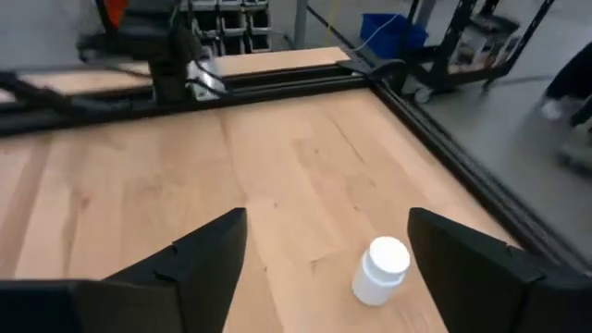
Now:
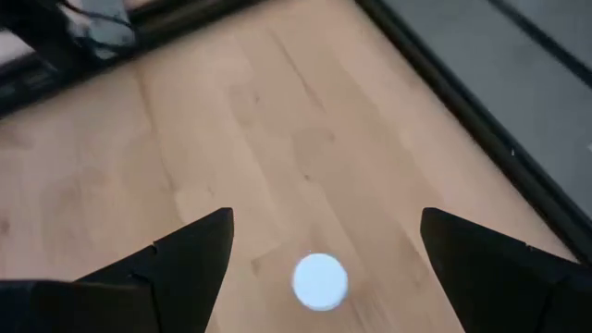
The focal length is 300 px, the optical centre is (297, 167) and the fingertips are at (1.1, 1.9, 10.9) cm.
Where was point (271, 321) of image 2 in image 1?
[326, 313]
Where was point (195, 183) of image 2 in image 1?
[264, 198]
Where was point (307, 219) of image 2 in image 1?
[356, 237]
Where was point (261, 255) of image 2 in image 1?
[318, 258]
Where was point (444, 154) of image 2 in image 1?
[459, 210]
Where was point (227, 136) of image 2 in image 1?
[291, 171]
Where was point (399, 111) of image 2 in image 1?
[423, 177]
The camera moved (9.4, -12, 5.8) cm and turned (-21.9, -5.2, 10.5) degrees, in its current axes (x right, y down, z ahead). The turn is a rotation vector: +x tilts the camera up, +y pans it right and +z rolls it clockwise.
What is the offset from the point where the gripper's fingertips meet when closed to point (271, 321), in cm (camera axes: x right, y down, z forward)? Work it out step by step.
In image 1: (326, 313)
Lens distortion: small
With the camera's turn undone = (326, 313) rotated by (21.9, 5.2, -10.5) degrees = (364, 181)
Disparity in y = 181 - 321 = -140 px
Pixels from centre = 181 - 167 = 14 px
Depth = (focal length * move down - pixels from centre * move ahead) / disparity = (300 * (-12) - 14 * 5.8) / (-140) = (-3600 - 81.2) / (-140) = -3681.2 / (-140) = 26.3 cm
Right of the camera = (x - centre x) * depth / focal length = (271 - 297) * 26.3 / 300 = -2.3 cm
Down from the camera = (y - centre y) * depth / focal length = (321 - 167) * 26.3 / 300 = 13.5 cm
From the fingertips = (right, down, depth) - fingertips = (-2.3, 13.5, 26.3) - (1.1, 1.9, 10.9) = (-3.4, 11.6, 15.4) cm
Is that point where the fingertips would close? no
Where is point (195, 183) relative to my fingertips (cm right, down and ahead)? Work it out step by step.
In image 1: (264, 198)
Lens distortion: small
With the camera's turn undone = (264, 198) rotated by (21.9, 5.2, -10.5) degrees = (286, 85)
Disparity in y = 85 - 183 = -98 px
Pixels from centre = 85 - 167 = -82 px
Depth = (focal length * move down - pixels from centre * move ahead) / disparity = (300 * (-12) - (-82) * 5.8) / (-98) = (-3600 - (-475.6)) / (-98) = -3124.4 / (-98) = 31.9 cm
Right of the camera = (x - centre x) * depth / focal length = (195 - 297) * 31.9 / 300 = -10.8 cm
Down from the camera = (y - centre y) * depth / focal length = (183 - 167) * 31.9 / 300 = 1.7 cm
From the fingertips = (right, down, depth) - fingertips = (-10.8, 1.7, 31.9) - (1.1, 1.9, 10.9) = (-11.9, -0.2, 21.0) cm
Is that point where the fingertips would close? no
